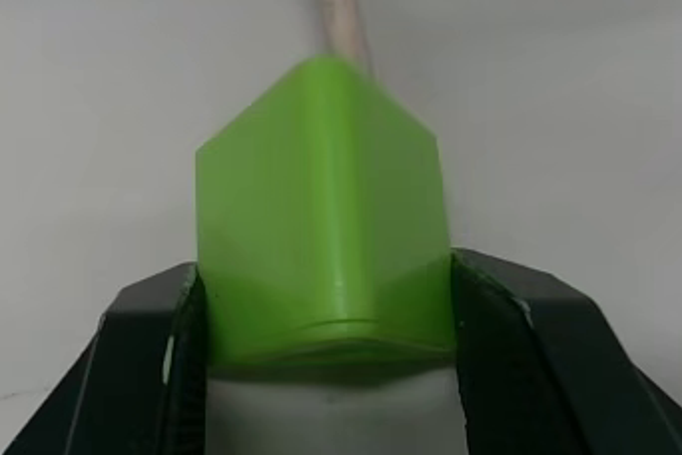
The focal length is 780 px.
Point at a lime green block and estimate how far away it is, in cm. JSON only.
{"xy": [324, 218], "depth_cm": 8.2}
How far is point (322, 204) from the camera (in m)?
0.08
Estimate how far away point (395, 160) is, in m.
0.09
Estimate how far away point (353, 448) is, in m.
0.10
